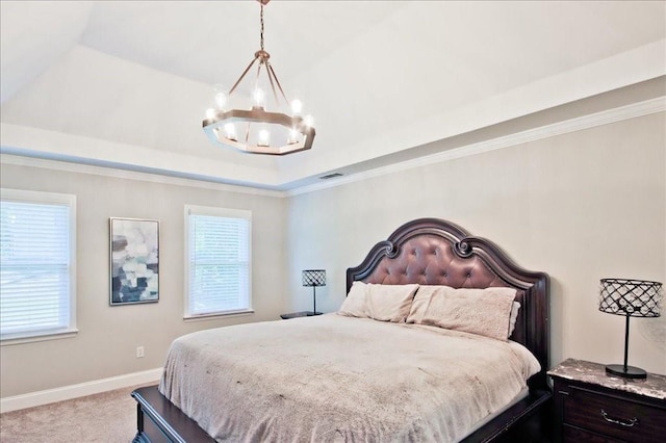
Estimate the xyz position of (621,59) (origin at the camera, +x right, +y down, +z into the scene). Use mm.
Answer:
(1837, -1029, 2510)

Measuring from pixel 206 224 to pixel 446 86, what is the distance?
3.46 metres

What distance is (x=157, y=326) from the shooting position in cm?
472

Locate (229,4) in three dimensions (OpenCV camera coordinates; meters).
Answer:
(-0.74, -1.54, 2.80)

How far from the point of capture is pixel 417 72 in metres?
3.25

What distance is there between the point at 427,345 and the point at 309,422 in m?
1.18

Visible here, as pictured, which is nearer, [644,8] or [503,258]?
[644,8]

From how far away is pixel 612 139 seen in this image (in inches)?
113

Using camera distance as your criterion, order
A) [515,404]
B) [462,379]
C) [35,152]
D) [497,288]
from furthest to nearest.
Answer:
[35,152] → [497,288] → [515,404] → [462,379]

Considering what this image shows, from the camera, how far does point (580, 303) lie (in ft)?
9.64

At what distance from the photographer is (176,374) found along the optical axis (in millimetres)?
2746

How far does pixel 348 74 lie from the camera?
3607 millimetres

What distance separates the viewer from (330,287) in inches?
201

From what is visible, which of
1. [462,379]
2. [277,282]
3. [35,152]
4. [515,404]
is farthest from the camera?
[277,282]

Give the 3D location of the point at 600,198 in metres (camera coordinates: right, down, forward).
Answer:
(1.96, -0.17, 2.88)

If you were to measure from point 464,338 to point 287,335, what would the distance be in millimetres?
1278

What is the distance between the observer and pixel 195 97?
4098mm

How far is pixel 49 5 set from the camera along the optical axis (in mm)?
2223

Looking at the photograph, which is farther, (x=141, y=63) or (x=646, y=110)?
(x=141, y=63)

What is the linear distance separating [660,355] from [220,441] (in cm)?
279

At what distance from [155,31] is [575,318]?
3.90 meters

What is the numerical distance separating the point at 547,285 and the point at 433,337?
1.01m

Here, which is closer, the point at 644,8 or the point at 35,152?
the point at 644,8
